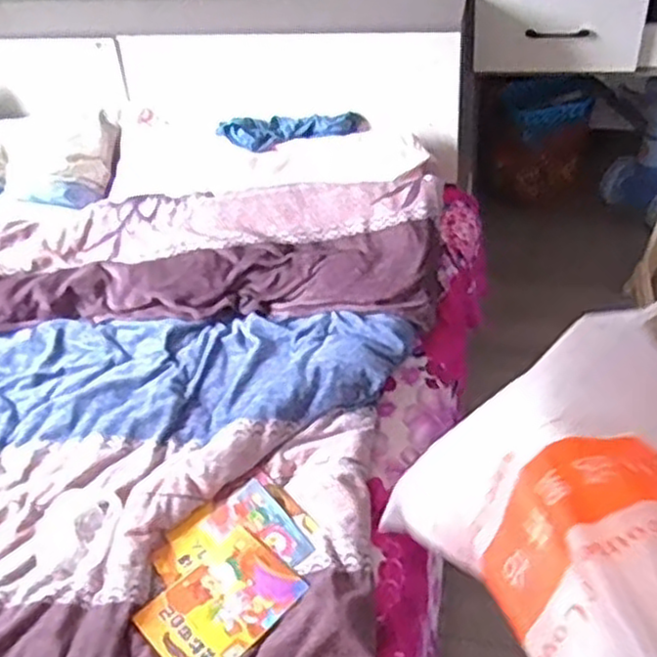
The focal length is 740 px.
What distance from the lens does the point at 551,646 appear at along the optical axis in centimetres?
44.5

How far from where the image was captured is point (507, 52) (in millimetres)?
1599

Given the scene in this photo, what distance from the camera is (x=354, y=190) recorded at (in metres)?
1.358

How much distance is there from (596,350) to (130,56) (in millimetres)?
1368

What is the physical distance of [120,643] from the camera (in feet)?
3.056

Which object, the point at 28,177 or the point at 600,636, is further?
the point at 28,177

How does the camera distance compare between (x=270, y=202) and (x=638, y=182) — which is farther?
(x=638, y=182)

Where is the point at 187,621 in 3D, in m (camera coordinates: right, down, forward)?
(-0.186, 0.385, 0.967)

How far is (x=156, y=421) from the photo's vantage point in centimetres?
121.2

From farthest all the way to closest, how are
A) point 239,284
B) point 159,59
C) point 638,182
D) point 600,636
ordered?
point 638,182 > point 159,59 > point 239,284 > point 600,636

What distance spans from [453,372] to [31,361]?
0.766 meters

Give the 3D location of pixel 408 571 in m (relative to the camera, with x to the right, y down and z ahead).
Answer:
(0.113, 0.345, 1.037)

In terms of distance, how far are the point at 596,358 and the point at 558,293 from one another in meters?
1.349

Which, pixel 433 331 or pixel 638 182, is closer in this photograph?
pixel 433 331

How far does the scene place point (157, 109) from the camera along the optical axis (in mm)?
1680

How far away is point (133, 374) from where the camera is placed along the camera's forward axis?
1285mm

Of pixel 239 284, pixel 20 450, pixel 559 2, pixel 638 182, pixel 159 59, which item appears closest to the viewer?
pixel 20 450

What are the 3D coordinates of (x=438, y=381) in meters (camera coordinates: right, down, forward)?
(0.194, 0.094, 1.290)

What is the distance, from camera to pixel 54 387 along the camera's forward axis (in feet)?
4.279

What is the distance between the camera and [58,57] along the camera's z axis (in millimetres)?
1763

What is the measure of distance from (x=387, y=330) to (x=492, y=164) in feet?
3.253

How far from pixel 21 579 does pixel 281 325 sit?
1.886 feet

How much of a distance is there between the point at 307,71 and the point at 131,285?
60.4 centimetres
